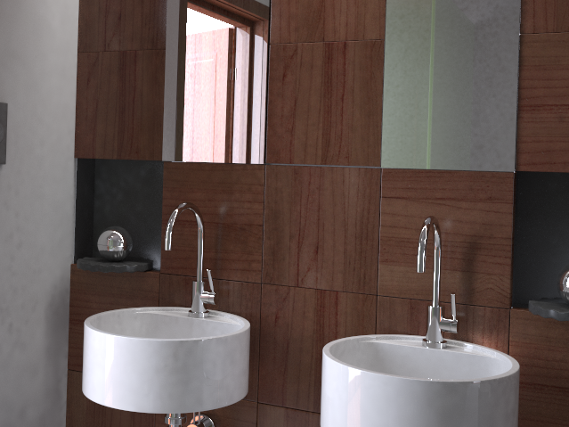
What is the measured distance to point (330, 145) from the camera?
6.65ft

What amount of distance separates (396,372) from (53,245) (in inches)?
41.2

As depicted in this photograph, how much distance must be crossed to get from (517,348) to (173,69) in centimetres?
115

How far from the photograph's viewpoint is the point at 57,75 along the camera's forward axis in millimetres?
2242

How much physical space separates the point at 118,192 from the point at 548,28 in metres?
1.32

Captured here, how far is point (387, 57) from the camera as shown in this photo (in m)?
1.96

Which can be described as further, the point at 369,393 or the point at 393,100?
the point at 393,100

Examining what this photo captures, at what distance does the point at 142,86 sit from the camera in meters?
2.24

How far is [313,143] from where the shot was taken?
6.70ft

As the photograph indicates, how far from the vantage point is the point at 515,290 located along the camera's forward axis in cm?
199

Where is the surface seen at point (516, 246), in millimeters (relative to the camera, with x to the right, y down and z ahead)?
(566, 79, 1980)

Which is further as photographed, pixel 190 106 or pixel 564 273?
pixel 190 106

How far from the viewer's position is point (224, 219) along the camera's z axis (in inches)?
84.7

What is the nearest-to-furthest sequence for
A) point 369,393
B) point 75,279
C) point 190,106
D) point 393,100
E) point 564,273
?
1. point 369,393
2. point 564,273
3. point 393,100
4. point 190,106
5. point 75,279

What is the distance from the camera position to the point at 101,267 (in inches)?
86.2

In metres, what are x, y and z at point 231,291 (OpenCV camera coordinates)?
(-0.14, 0.21, 2.15)

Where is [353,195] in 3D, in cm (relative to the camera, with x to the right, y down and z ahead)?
(17, -5, 201)

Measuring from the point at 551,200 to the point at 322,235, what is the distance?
1.84ft

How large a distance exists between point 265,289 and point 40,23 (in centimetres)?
97

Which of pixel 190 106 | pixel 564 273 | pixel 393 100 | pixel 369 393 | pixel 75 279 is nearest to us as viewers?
pixel 369 393

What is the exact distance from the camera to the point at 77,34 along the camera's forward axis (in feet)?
7.59

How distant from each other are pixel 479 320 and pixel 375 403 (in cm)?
44

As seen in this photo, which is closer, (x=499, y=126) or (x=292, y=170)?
(x=499, y=126)
